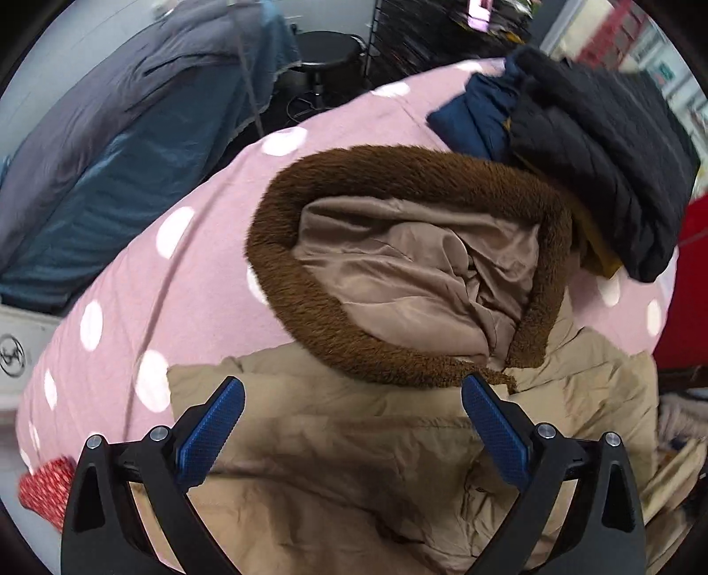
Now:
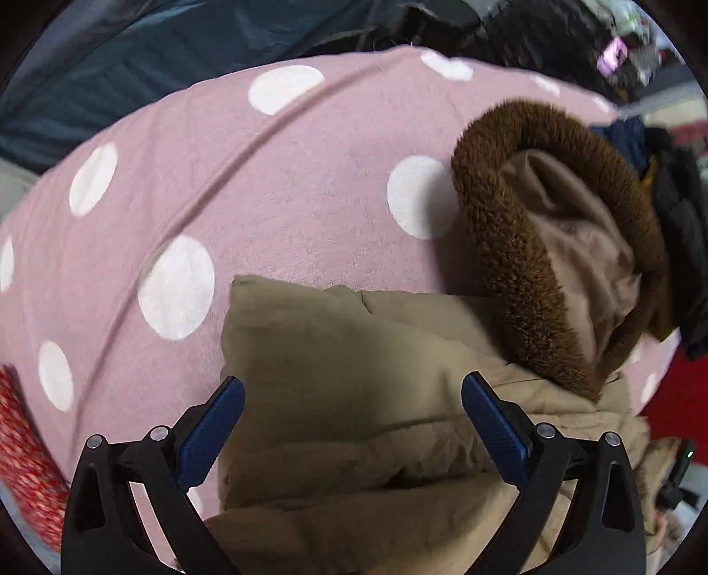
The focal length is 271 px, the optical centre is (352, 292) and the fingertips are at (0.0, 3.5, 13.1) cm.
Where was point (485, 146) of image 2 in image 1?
[258, 232]
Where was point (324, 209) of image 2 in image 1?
[213, 310]
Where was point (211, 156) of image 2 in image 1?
[147, 297]
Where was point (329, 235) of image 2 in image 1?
[220, 325]
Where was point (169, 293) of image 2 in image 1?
[150, 385]
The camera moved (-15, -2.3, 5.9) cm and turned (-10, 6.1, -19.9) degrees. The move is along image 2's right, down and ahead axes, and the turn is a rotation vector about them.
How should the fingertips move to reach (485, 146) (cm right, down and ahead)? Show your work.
In image 1: (258, 232)
Lens distortion: too large to triangulate
Estimated depth ≈ 13.6 cm
Right of the camera ≈ 8.3 cm
Down from the camera ≈ -9.2 cm
From the fingertips = (right, down, depth) − fingertips = (8.3, -9.2, 13.6) − (0.0, 3.5, 13.1) = (8.3, -12.7, 0.5) cm
Would the fingertips close on that exact spot? no
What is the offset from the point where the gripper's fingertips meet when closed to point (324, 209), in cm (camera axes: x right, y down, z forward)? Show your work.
In image 1: (213, 310)
Lens distortion: too large to triangulate
Estimated depth ≈ 18.8 cm
Right of the camera ≈ -2.0 cm
Down from the camera ≈ -5.9 cm
From the fingertips = (right, down, depth) − fingertips = (-2.0, -5.9, 18.8) − (0.0, 3.5, 13.1) = (-2.0, -9.4, 5.7) cm
Would the fingertips close on that exact spot? no
